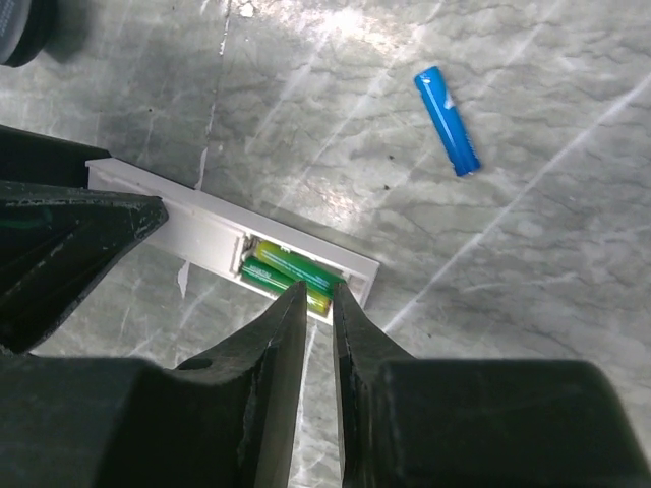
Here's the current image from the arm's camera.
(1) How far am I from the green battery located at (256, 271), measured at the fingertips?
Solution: 0.046 metres.
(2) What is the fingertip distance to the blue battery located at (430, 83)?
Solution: 0.089 metres.
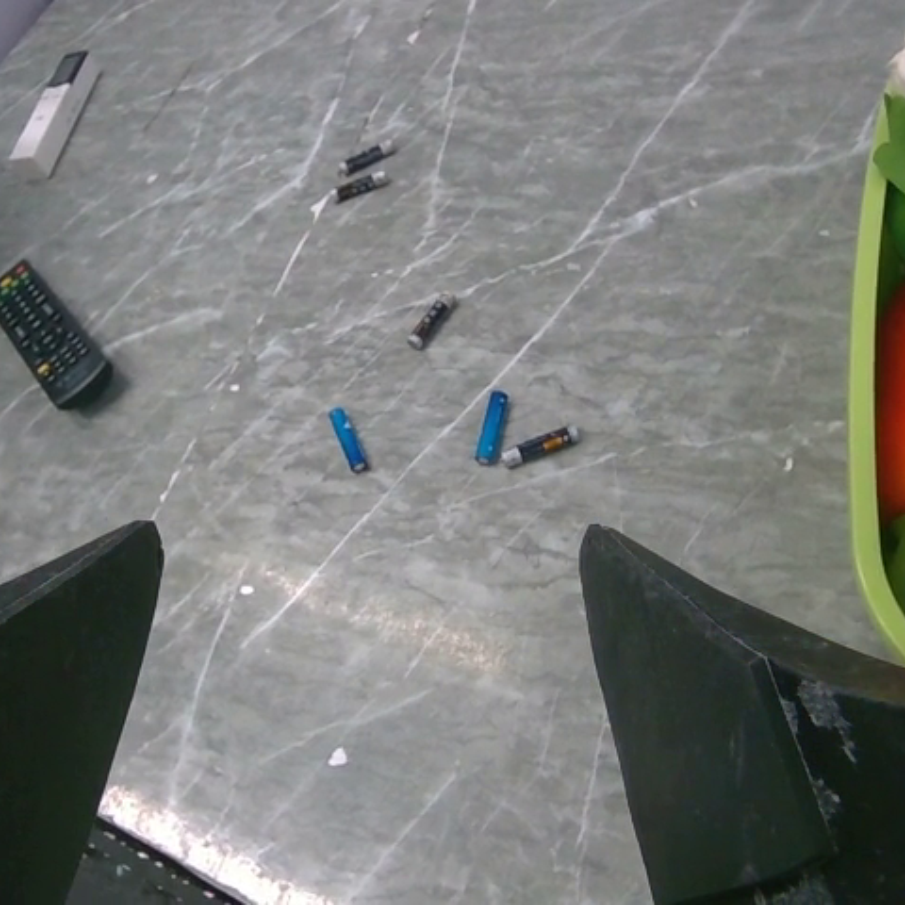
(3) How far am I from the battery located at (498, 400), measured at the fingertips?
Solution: 0.283 metres.
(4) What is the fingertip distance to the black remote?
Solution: 0.440 metres.
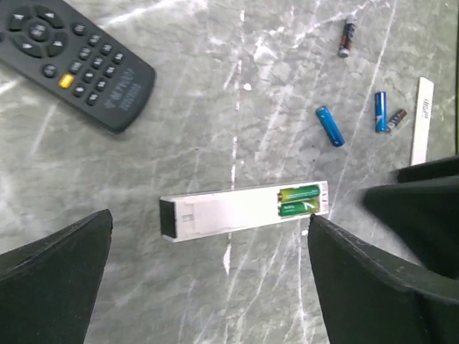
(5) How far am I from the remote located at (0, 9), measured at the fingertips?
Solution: 0.148 metres.
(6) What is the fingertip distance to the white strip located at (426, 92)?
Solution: 0.407 metres.
